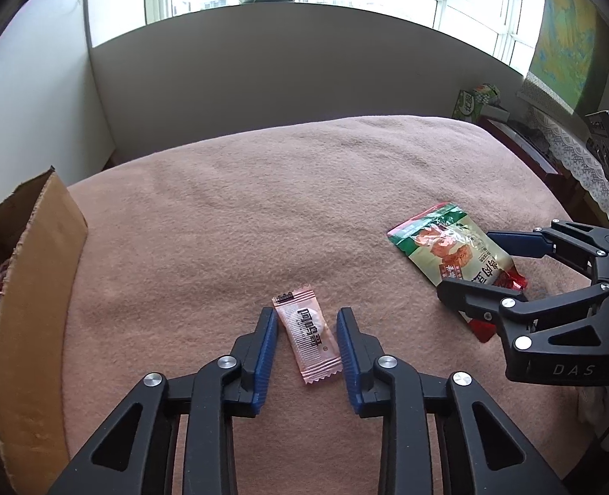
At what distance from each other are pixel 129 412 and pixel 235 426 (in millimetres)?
58

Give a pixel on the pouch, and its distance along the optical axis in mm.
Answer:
[450, 251], 146 mm

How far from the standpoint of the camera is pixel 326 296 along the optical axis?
0.135m

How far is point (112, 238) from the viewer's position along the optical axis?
0.151 meters

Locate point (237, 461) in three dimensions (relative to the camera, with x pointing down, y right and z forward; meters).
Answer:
(0.097, -0.031, 0.080)

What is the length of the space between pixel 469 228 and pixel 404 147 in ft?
0.382

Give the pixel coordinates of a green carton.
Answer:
(475, 102)

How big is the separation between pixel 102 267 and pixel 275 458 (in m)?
0.162

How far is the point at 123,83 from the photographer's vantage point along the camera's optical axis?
1.315 feet

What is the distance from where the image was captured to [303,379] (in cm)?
10.8

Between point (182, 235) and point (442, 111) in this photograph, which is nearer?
point (182, 235)

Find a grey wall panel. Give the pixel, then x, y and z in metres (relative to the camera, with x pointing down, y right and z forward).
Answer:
[292,70], at (-0.452, -0.032, 0.523)

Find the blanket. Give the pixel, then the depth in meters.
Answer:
[251,208], 0.171 meters

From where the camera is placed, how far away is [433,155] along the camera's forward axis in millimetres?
230

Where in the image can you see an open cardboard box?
(31, 290)

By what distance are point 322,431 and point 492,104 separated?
0.990 m

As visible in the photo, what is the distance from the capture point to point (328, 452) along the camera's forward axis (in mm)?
85

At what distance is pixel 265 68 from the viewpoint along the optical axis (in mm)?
503

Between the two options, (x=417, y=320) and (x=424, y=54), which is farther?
(x=424, y=54)

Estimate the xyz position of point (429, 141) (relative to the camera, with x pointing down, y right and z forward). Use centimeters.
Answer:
(-12.5, 14.7, 25.0)

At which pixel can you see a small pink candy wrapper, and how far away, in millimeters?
(310, 338), 118 millimeters

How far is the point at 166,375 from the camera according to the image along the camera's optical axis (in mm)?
102
